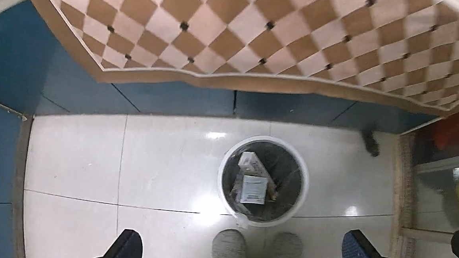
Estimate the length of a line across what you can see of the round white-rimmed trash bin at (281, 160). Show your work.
True span ≈ 25.6 cm
Edges: (263, 136), (263, 226)
Span in the image = 226 − 136 = 90 px
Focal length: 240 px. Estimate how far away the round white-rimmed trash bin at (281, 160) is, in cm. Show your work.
Distance = focal length × true span / span in the image = 240 × 25.6 / 90 = 68.3 cm
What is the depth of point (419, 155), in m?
0.913
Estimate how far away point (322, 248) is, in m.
0.916
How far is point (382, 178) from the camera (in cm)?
97.6
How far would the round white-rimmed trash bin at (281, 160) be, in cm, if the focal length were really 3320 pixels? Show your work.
Distance = focal length × true span / span in the image = 3320 × 25.6 / 90 = 944.4 cm
